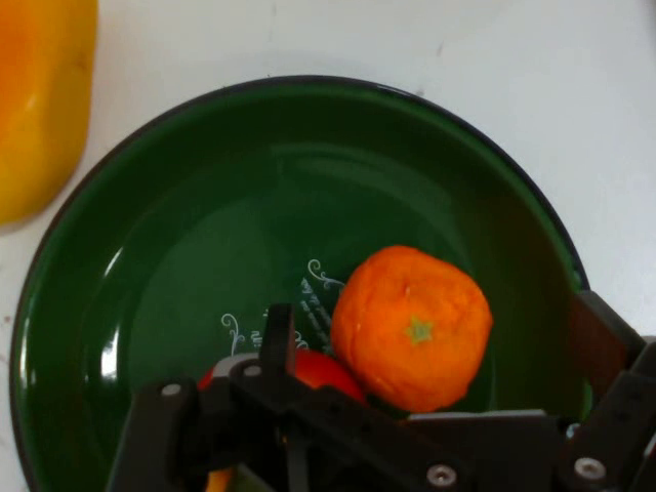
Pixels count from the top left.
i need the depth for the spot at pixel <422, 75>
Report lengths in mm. 281 millimetres
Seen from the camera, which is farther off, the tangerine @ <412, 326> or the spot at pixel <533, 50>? the spot at pixel <533, 50>
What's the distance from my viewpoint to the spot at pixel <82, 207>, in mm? 250 millimetres
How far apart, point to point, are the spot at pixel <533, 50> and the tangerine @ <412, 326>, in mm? 148 millimetres
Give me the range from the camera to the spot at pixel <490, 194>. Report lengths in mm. 256 millimetres
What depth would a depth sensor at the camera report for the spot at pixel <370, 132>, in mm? 262 millimetres
